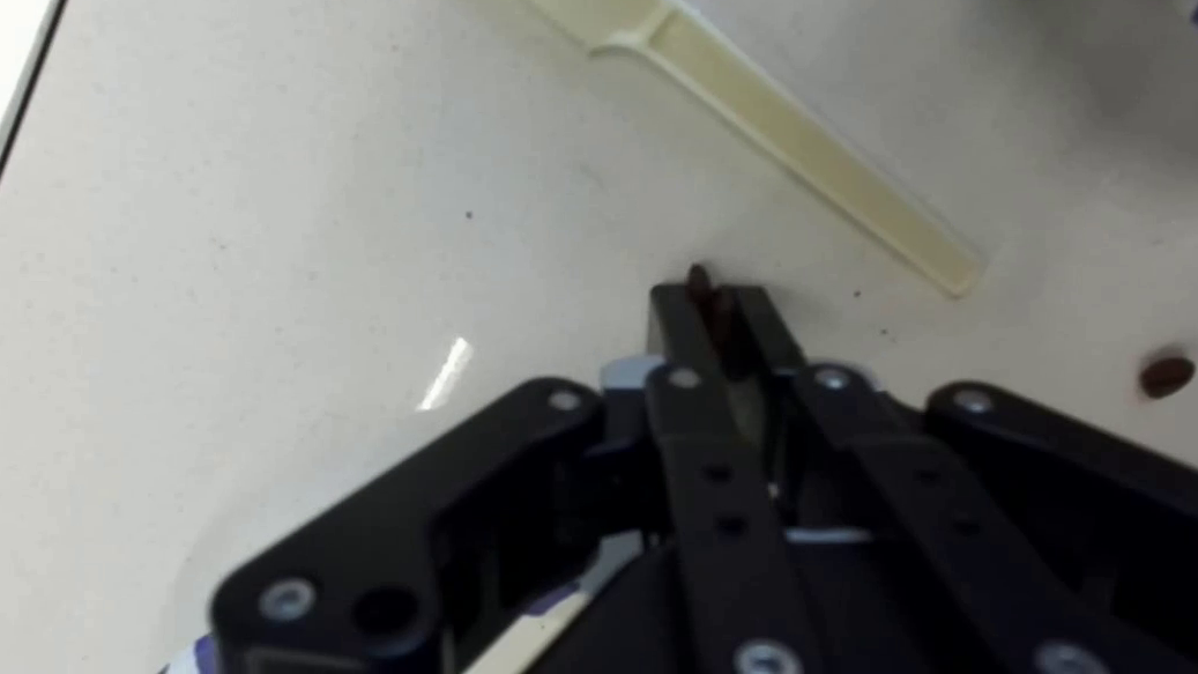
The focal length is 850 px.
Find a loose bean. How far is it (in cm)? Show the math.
Pixel: (1167, 375)
Edges: (1140, 387), (1192, 362)
Size in the image = √((1192 − 1140)² + (387 − 362)²) = 58 px
Real size ≈ 1.2 cm
Distance from the camera = focal length × real size ÷ size in the image = 850 × 1.2 ÷ 58 = 17.6 cm
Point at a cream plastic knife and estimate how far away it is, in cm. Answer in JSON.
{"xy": [696, 59], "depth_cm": 15.6}
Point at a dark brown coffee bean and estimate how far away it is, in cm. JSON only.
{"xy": [699, 280], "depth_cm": 16.8}
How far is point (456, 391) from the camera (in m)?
0.17
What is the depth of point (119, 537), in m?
0.18
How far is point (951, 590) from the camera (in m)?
0.08
